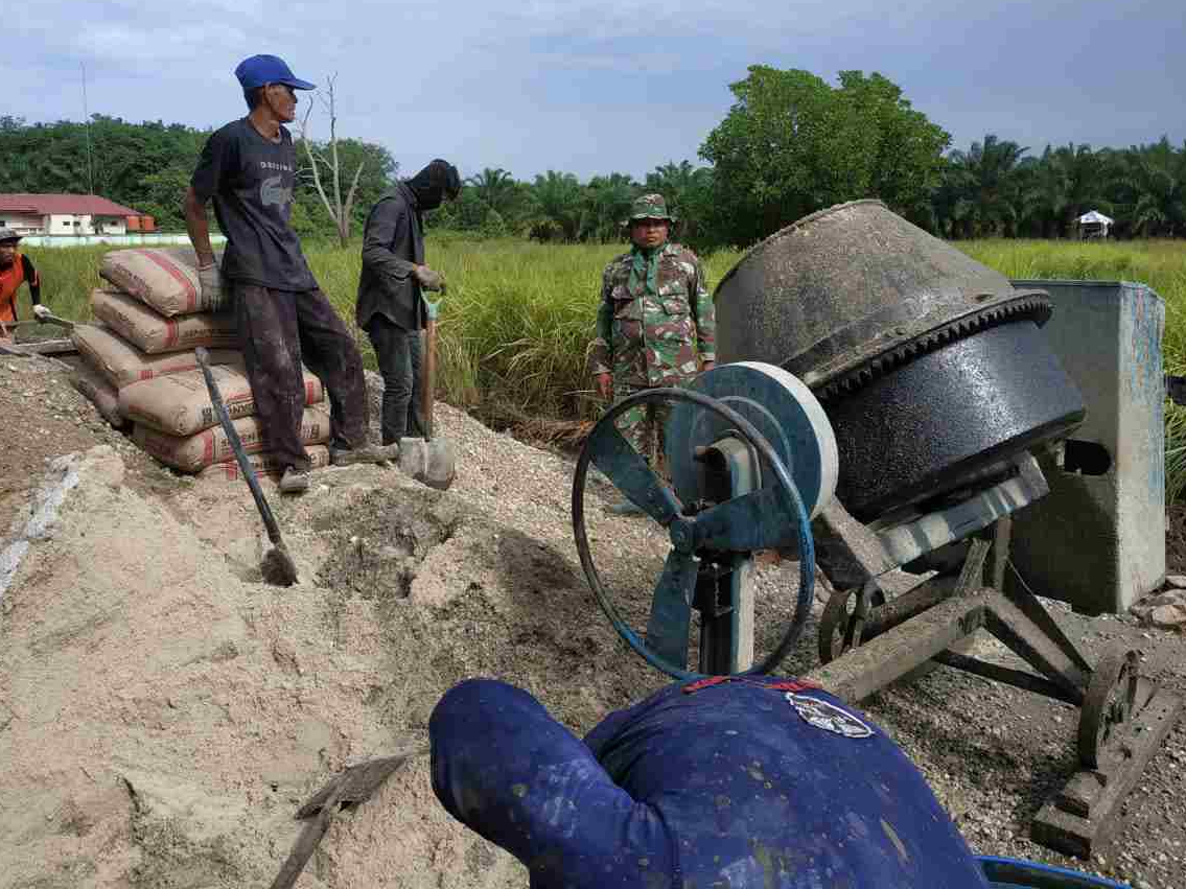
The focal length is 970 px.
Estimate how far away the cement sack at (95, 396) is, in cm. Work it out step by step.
Edge pixels: (68, 360), (125, 425)
Real size: about 44.9 cm
Apparent size = sqrt((125 - 68)^2 + (425 - 360)^2) = 86 px
Distance = focal length * real size / apparent size = 970 * 44.9 / 86 = 506.4 cm
